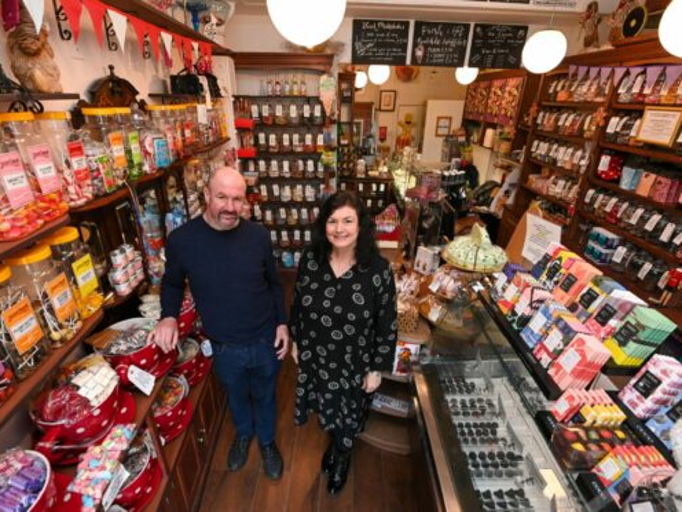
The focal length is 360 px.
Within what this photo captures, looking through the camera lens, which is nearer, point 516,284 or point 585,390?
point 585,390

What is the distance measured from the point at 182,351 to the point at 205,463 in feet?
2.39

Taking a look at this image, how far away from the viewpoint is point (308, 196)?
4.35 meters

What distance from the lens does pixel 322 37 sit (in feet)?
6.05

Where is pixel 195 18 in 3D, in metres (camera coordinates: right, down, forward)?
(-1.16, -1.89, 2.87)

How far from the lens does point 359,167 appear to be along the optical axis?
581 cm

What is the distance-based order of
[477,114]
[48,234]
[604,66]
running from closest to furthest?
1. [48,234]
2. [604,66]
3. [477,114]

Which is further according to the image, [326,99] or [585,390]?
[326,99]

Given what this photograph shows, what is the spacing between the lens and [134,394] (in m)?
1.57

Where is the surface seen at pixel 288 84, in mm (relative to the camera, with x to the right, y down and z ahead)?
(-578, -1860, 3932)

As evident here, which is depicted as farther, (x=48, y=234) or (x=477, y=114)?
(x=477, y=114)

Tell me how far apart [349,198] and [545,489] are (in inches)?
51.9

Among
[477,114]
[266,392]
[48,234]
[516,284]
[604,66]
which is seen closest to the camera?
[48,234]

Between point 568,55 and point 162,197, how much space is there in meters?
4.43

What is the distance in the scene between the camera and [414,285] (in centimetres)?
234

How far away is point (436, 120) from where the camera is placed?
8192 millimetres

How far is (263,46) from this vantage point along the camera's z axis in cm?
382

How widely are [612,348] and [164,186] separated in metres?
2.33

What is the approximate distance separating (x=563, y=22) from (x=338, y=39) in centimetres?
239

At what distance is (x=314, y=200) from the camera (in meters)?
4.38

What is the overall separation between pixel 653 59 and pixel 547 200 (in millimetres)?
1789

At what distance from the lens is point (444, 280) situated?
7.35ft

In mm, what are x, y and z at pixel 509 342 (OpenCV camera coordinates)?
(693, 354, 1510)
